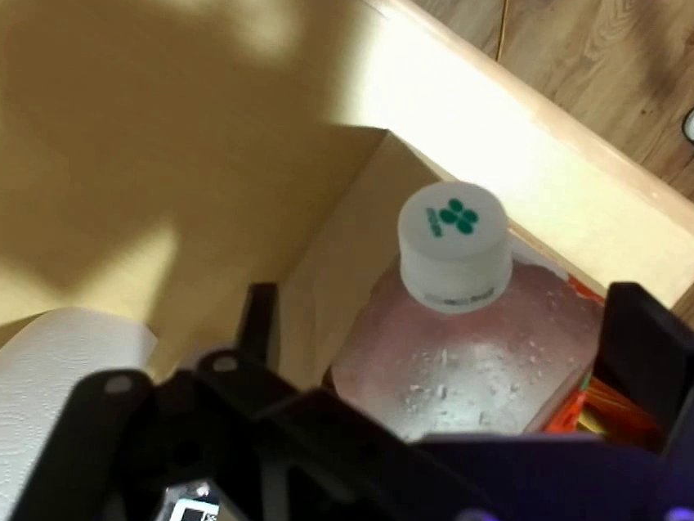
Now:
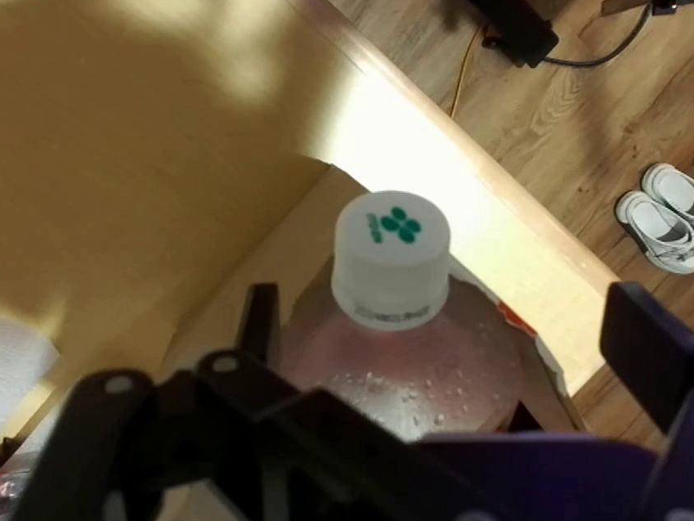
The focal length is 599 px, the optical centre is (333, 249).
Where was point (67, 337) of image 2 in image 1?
[162, 323]
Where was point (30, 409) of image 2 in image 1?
hidden
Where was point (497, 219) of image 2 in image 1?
[559, 161]
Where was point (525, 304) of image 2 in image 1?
[596, 242]
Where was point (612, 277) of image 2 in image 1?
[684, 203]
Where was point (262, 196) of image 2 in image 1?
[324, 169]
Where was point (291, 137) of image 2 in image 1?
[344, 108]
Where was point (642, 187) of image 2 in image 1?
out of view
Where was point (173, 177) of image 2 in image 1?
[237, 162]
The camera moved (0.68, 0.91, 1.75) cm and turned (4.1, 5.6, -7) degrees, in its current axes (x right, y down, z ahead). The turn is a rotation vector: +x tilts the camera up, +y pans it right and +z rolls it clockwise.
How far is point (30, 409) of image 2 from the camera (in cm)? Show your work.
Match in image 1: hidden, so can't triangulate
Depth ≈ 54.3 cm
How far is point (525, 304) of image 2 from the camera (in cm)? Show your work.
Match in image 1: (596, 242)
Lens distortion: small
With the camera's turn undone = (596, 242) rotated by (-4.1, -5.6, 7) degrees = (526, 312)
Shift in y = 312 − 304 = 8 px, too small to triangulate
Depth ≈ 57.1 cm
